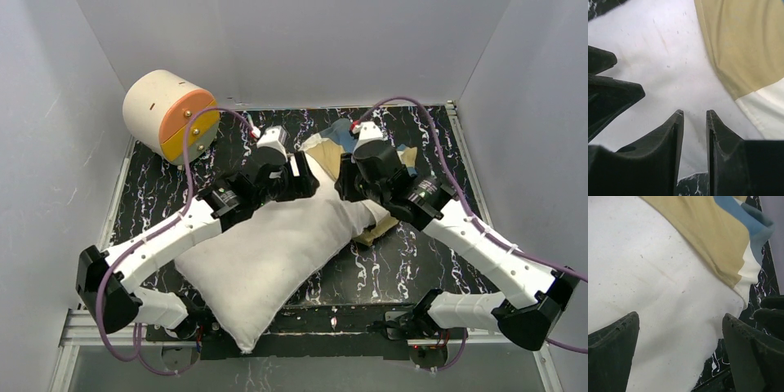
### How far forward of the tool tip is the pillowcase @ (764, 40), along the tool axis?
7.6 cm

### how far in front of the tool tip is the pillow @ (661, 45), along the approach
9.8 cm

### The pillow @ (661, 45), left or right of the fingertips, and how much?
left by 3.8 cm

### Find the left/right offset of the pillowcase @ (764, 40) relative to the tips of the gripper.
right by 6.8 cm

